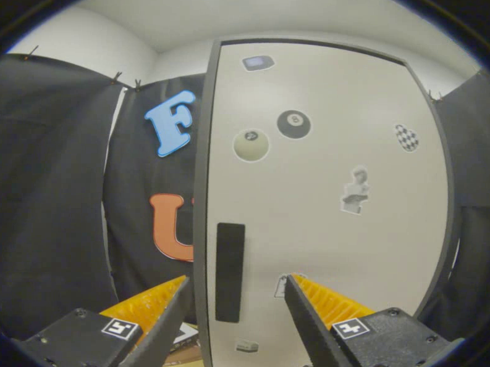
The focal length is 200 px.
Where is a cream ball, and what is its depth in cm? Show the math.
Position in the image: (251, 145)
Edge pixels: (233, 145), (269, 145)
Span in pixels = 269 - 233 = 36 px
Physical span ~ 4.5 cm
Depth = focal length * physical span / span in pixels = 200 * 4.5 / 36 = 25.0 cm
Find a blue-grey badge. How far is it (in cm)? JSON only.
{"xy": [257, 63], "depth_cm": 24.5}
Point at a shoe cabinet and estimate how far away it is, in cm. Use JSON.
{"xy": [328, 222], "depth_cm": 22.3}
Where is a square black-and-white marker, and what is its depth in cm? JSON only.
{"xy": [120, 329], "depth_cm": 6.2}
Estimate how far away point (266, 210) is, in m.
0.23
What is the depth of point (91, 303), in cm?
65.2
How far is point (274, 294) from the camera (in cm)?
23.3
